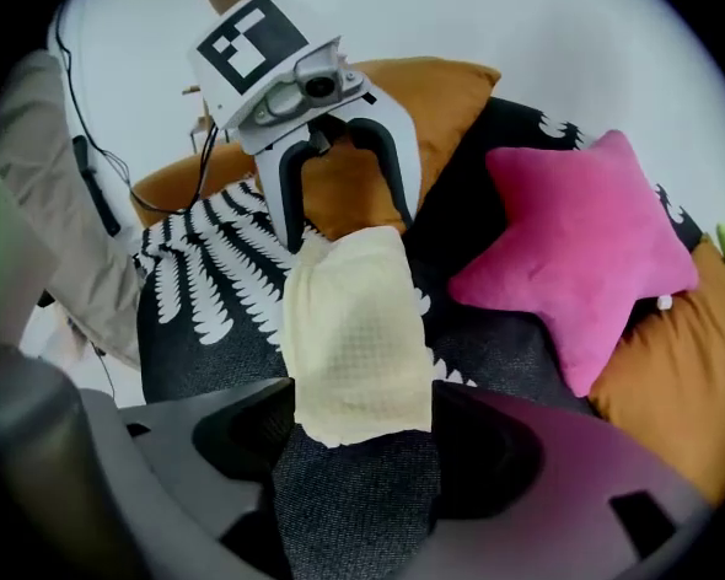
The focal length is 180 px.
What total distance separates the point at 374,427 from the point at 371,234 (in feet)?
0.634

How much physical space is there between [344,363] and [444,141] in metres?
0.329

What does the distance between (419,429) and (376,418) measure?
0.037 meters

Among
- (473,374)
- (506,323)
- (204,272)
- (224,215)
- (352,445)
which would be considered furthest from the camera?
(224,215)

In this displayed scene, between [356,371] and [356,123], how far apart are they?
0.197 m

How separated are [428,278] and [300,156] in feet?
0.707

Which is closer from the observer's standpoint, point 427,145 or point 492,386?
point 492,386

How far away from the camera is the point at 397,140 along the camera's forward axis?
11.7 centimetres

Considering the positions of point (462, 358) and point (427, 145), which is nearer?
point (462, 358)

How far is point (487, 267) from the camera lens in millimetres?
198

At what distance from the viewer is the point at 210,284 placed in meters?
0.231

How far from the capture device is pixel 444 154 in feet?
0.788

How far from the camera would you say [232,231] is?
31.5 centimetres

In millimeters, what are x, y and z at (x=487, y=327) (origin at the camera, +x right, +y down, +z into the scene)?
(148, 44, 194)

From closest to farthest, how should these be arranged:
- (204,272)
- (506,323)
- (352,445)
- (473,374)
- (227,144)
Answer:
(352,445)
(473,374)
(506,323)
(204,272)
(227,144)

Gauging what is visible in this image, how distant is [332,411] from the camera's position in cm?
13.7

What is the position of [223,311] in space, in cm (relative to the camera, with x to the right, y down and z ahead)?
(-18.0, 2.8, 20.7)

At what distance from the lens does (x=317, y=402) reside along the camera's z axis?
0.142 meters

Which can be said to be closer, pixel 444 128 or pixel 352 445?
pixel 352 445

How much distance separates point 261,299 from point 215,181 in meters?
0.631

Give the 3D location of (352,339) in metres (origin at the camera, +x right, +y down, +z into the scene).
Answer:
(-0.009, 0.043, 0.156)

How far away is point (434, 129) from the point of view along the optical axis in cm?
20.6

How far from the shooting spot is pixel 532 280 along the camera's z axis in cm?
15.7
